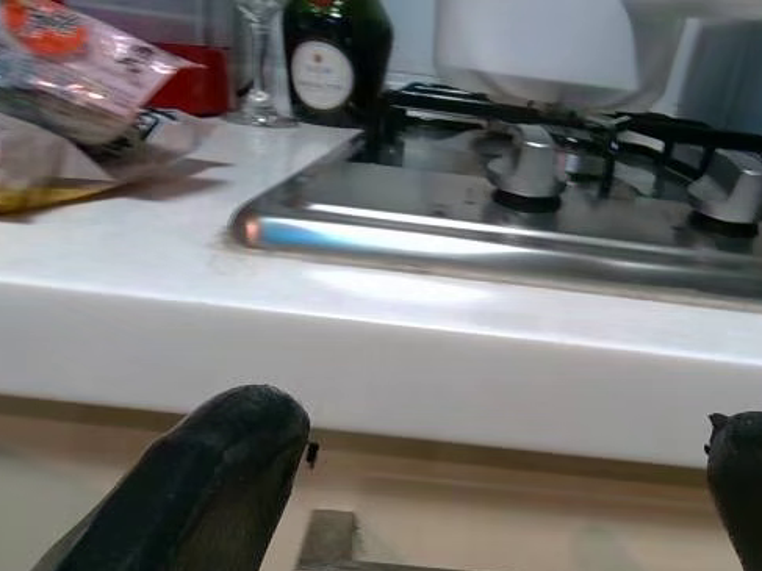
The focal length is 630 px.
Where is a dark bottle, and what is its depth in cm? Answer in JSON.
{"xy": [338, 39], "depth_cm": 53.5}
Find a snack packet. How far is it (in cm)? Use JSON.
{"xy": [36, 61], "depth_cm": 22.5}
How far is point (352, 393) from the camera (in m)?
0.179
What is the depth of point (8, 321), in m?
0.173
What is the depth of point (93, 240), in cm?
20.4
